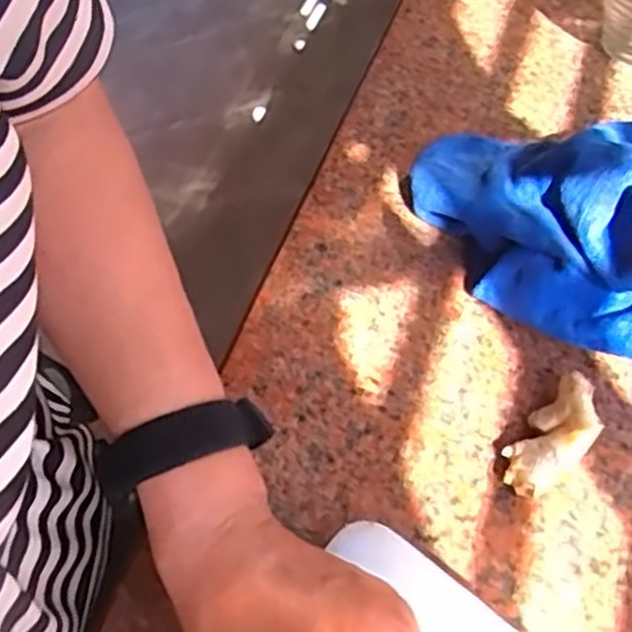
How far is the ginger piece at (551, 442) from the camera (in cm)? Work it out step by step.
Edge pixels: (594, 386), (509, 488)
Actual size ≈ 6.6 cm
Apparent size = sqrt((594 - 509)^2 + (488 - 386)^2) = 133 px
Focal length ≈ 750 px
Depth = focal length * actual size / apparent size = 750 * 6.6 / 133 = 37.2 cm
